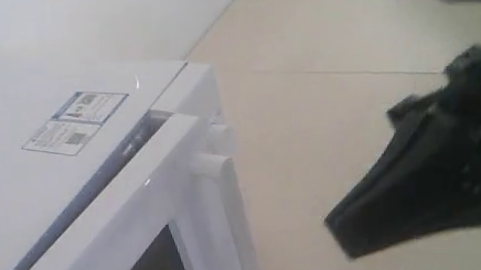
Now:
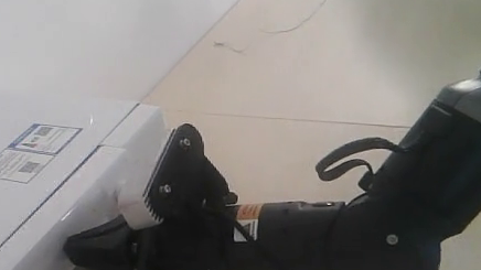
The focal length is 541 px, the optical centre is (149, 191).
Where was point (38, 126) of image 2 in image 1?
[81, 94]
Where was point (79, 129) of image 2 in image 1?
[126, 95]
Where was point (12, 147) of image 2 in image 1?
[56, 118]
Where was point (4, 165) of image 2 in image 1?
[50, 138]
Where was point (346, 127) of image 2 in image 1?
[411, 75]
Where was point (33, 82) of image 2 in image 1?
[71, 48]
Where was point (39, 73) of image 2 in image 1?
[76, 38]
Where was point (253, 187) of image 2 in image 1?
[310, 147]
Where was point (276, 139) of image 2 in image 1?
[332, 93]
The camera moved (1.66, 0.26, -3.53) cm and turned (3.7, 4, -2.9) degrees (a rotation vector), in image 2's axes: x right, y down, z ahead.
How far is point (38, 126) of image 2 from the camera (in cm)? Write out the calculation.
Match in image 1: (81, 94)
Lens distortion: small
With the camera's turn undone = (81, 94) rotated by (-3.7, -4, 2.9) degrees = (47, 125)
Disparity in x = 47 - 38 = 9 px, too small to triangulate
Depth by eye ≈ 56.8 cm
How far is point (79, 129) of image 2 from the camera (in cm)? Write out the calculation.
Match in image 1: (126, 95)
Lens distortion: small
With the camera's turn undone = (126, 95) rotated by (-3.7, -4, 2.9) degrees = (92, 128)
Disparity in x = 92 - 79 = 13 px
Pixels from centre = 92 - 149 = -57 px
Depth = (focal length * move right - pixels from centre * move ahead) / disparity = (541 * 1.66 - (-57) * (-3.53)) / 13 = (898.06 - 201.21) / 13 = 696.85 / 13 = 53.6 cm
